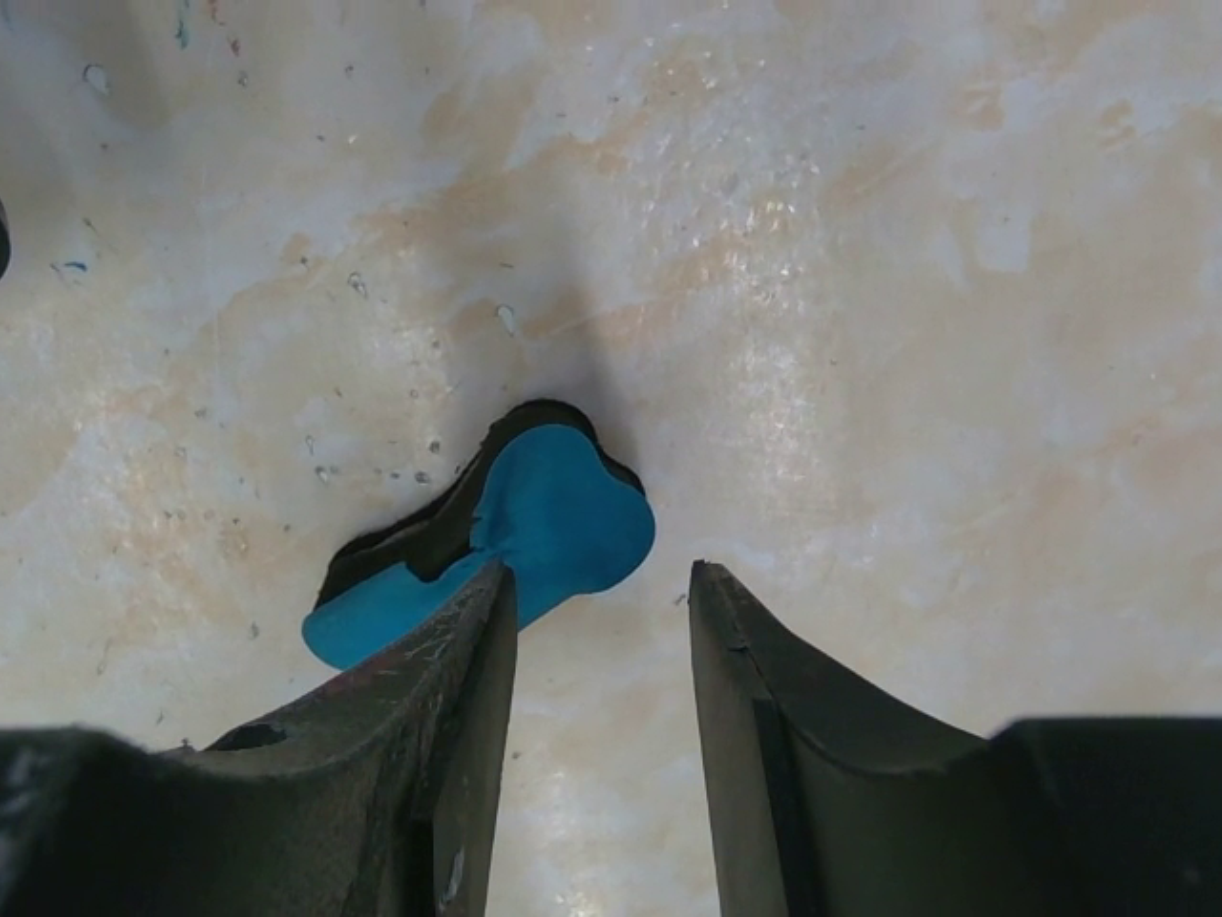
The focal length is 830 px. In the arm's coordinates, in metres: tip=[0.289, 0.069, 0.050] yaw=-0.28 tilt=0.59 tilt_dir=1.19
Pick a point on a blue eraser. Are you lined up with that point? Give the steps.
Blue eraser: pixel (558, 516)
Going straight down, the gripper lands at: (603, 532)
Gap right in the picture ≈ -0.009 m
Gap up in the picture ≈ 0.004 m
Picture right, in the arm's axes = (cos(yaw), sin(yaw)) = (cos(-0.28), sin(-0.28)) = (0.961, -0.276)
Picture up, in the arm's axes = (-sin(yaw), cos(yaw)) = (0.276, 0.961)
Move = gap right × picture right + gap up × picture up = -0.009 × (0.961, -0.276) + 0.004 × (0.276, 0.961) = (-0.008, 0.006) m
Goal = tip + move = (0.289, 0.069) + (-0.008, 0.006) = (0.281, 0.075) m
Length of the move = √((-0.008)² + 0.006²) = 0.010 m
Lined up (within 0.02 m)? 0.010 < 0.02, so yes
